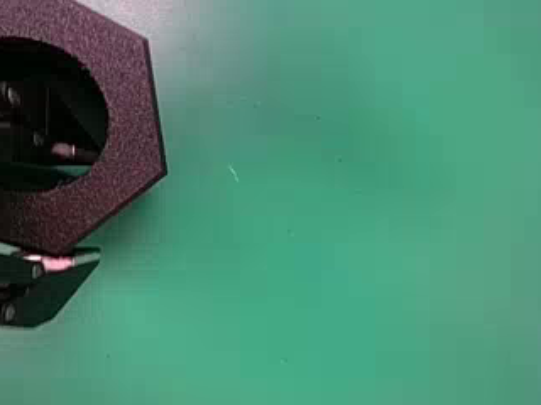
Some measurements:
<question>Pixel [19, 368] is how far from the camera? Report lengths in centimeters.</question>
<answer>16.9</answer>
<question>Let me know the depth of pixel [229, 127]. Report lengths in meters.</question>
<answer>0.206</answer>
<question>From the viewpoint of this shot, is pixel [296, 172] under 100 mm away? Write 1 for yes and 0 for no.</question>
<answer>0</answer>
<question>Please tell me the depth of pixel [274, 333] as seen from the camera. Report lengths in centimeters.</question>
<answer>22.9</answer>
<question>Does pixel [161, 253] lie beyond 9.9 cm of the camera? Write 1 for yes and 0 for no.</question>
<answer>1</answer>
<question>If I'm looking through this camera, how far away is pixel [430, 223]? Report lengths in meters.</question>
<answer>0.280</answer>
